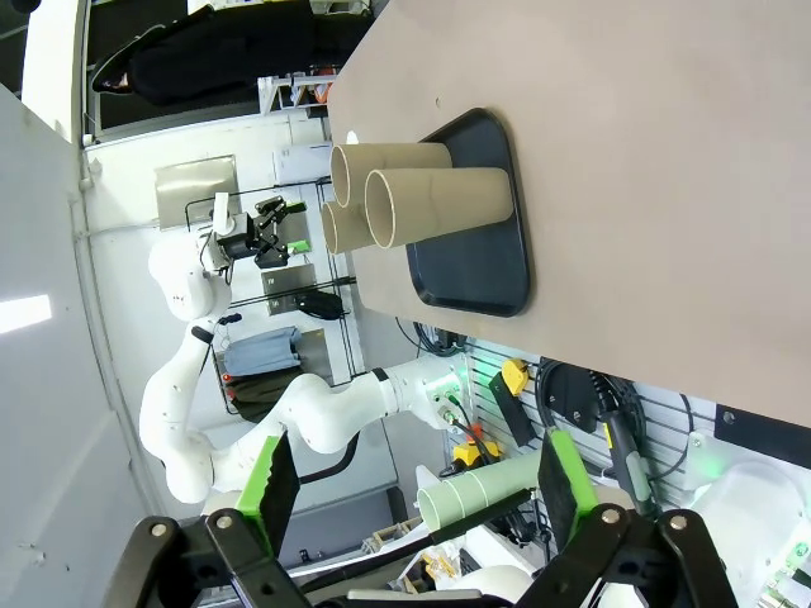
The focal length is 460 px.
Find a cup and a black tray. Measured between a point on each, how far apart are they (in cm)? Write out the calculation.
Cup: at (415, 205), depth ≈ 45.6 cm
Black tray: at (474, 271), depth ≈ 64.5 cm
Difference across the image ≈ 10.0 cm
Depth difference = 64.5 - 45.6 = 18.9 cm
Total distance = √(difference across the image² + depth difference²) = √(10.0² + 18.9²) = 21.4 cm
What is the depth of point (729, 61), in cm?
23.3
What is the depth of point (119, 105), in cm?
364.4
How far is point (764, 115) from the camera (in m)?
0.224
